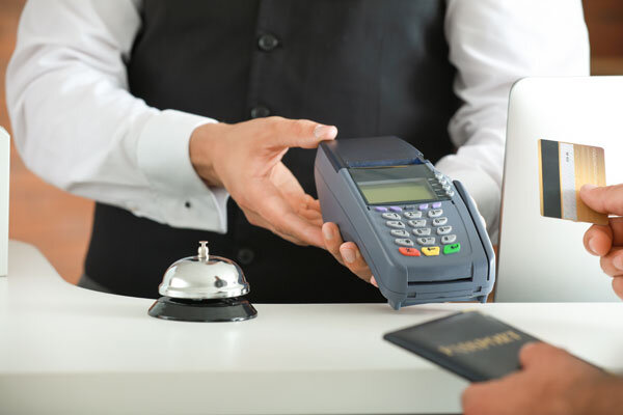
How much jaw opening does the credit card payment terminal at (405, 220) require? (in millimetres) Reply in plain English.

The real width of the credit card payment terminal at (405, 220) is roughly 92 millimetres.

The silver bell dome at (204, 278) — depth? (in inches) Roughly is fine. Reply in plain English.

The z-distance from the camera to the silver bell dome at (204, 278) is 36 inches.

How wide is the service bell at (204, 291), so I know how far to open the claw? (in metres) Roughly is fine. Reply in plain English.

The service bell at (204, 291) is roughly 0.07 metres across.

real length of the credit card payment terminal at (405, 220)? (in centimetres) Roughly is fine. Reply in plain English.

The estimated length of the credit card payment terminal at (405, 220) is 18 centimetres.

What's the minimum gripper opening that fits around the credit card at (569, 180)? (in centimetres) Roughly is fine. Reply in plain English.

In reality, the credit card at (569, 180) is 6 centimetres wide.

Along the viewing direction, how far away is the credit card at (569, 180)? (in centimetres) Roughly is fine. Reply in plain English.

Looking through the camera, the credit card at (569, 180) is about 100 centimetres away.

